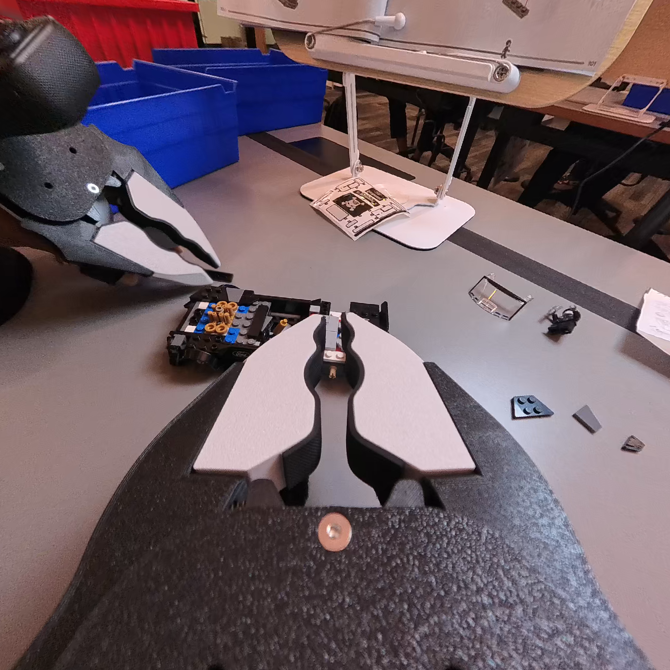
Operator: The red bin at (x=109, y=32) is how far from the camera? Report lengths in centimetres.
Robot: ~54.8 cm.
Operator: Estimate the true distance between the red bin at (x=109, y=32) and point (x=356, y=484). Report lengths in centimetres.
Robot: ~89.9 cm.
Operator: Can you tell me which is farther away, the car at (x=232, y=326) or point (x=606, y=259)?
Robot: Point (x=606, y=259).
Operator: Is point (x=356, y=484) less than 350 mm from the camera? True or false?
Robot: True.
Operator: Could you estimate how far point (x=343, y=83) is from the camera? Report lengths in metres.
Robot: ~0.329 m.
